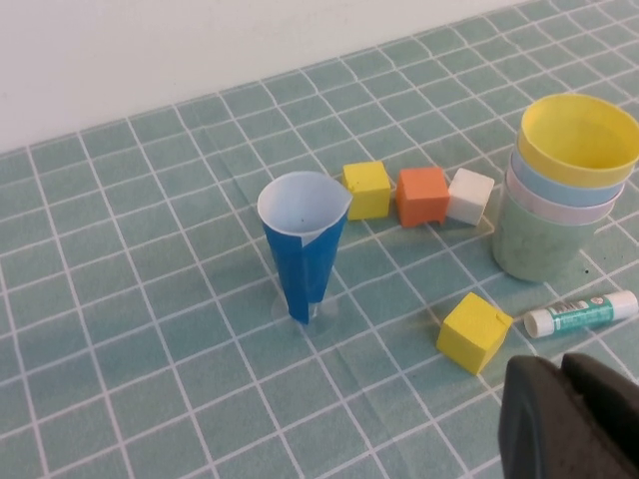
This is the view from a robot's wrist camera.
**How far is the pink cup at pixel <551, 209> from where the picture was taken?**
40.3 centimetres

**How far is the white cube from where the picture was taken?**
50.4 centimetres

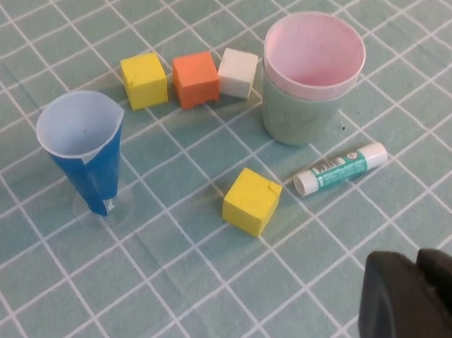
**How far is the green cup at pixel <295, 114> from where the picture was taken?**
43.9 centimetres

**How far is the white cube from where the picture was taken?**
50.8 centimetres

